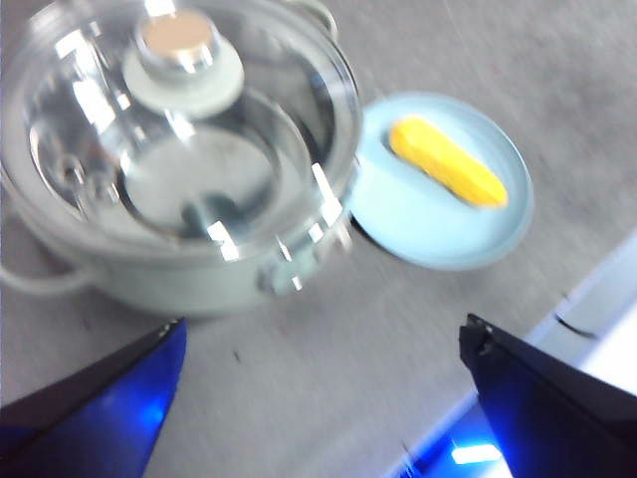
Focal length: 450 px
[request] Depth estimate for the spot at x=161, y=257, please. Answer in inches. Leave out the unit.
[reply] 10.3
[request] Could you figure out which of the spot at x=409, y=226 and the spot at x=213, y=78 is farther away?
[reply] spot at x=409, y=226
[request] Report the depth value at the spot at x=219, y=410. Answer in inches. Leave out the unit.
[reply] 3.6
[request] Can you tell if the spot at x=419, y=105 is more than 12 inches away from the camera? Yes or no?
[reply] yes
[request] depth from camera for the spot at x=441, y=75
Answer in inches. Leave out the unit.
[reply] 20.9
[request] What distance is there between the spot at x=525, y=226 and the spot at x=419, y=105? Answer in inches. Leave out the unit.
[reply] 6.6
[request] depth from camera for the spot at x=525, y=226
Answer in inches. Leave out the unit.
[reply] 18.2
